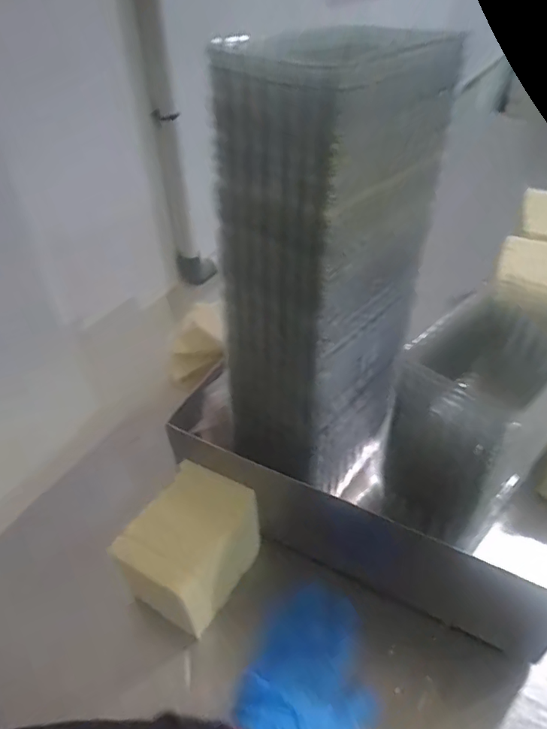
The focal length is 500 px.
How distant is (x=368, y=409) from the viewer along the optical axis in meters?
0.563

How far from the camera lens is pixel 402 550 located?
0.531m

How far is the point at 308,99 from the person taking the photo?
0.979 ft

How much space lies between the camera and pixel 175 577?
483mm

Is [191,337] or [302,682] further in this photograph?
[191,337]

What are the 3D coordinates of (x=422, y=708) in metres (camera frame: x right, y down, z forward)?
(0.139, 0.321, 0.468)

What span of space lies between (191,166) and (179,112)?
0.122 metres

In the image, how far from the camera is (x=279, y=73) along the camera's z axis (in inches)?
12.16

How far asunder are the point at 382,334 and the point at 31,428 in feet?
1.755

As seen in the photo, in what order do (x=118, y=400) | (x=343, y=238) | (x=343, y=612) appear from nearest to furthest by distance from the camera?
(x=343, y=238) → (x=343, y=612) → (x=118, y=400)

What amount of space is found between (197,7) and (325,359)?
1.953 ft

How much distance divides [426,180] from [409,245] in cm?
5.6

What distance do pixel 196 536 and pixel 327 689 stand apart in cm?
18.5

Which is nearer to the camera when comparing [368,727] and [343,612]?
[368,727]

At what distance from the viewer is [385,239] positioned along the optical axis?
411mm

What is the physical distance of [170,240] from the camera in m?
0.993

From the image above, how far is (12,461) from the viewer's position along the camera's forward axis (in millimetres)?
758

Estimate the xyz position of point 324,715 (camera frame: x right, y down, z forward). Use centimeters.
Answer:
(4.6, 31.6, 45.0)

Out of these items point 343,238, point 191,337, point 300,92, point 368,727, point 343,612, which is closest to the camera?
point 300,92

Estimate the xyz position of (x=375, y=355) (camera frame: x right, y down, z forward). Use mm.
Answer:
(105, -10, 517)

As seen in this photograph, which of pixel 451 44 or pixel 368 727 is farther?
pixel 368 727

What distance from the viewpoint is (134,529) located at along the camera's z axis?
1.711 feet

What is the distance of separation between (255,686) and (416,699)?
0.504 feet
